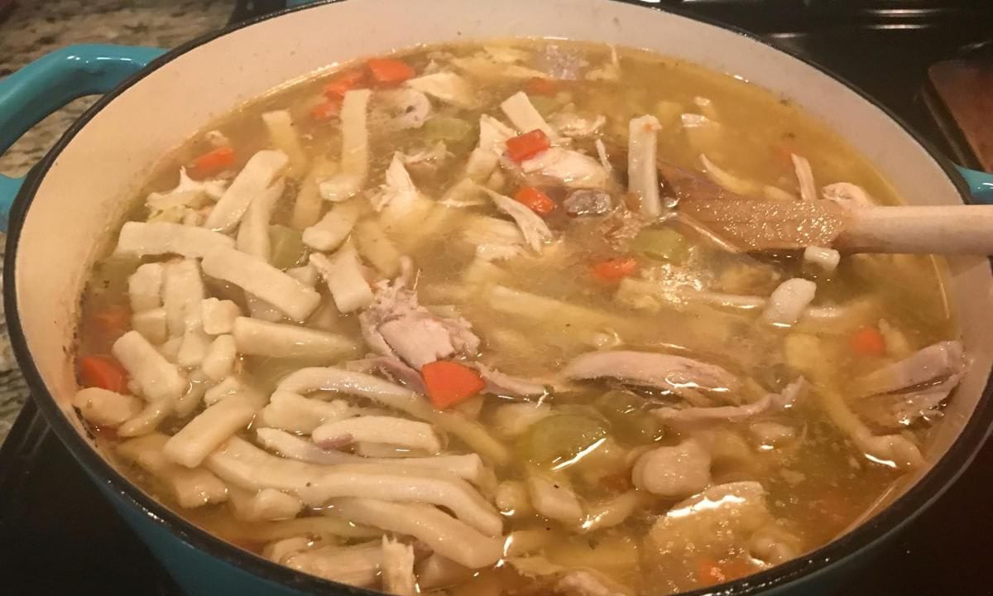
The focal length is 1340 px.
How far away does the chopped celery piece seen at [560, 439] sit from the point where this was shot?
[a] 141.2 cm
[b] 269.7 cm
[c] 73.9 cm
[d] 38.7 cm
d
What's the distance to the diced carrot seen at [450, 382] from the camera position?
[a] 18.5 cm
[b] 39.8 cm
b
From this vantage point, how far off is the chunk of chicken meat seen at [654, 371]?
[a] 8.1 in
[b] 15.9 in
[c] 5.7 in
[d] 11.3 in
b
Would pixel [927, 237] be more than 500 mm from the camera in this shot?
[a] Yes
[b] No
b
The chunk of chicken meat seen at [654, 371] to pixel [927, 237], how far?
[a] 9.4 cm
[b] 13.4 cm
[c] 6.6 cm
a
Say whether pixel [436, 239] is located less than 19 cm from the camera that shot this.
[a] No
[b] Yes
a
